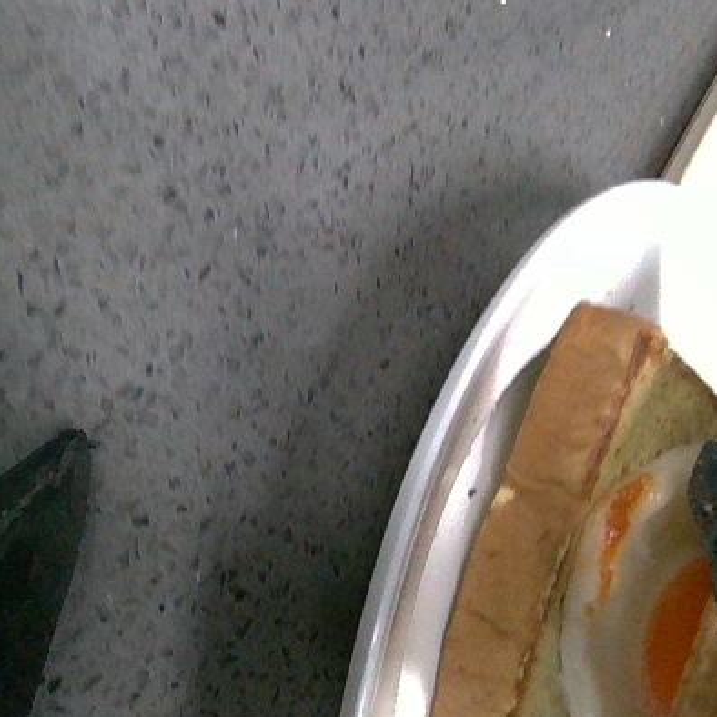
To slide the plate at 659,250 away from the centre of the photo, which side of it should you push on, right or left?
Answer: left
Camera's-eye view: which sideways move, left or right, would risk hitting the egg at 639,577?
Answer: right
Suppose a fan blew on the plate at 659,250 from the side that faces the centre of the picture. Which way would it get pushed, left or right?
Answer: right
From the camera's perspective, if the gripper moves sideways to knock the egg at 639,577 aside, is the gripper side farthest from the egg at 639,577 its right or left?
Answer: left
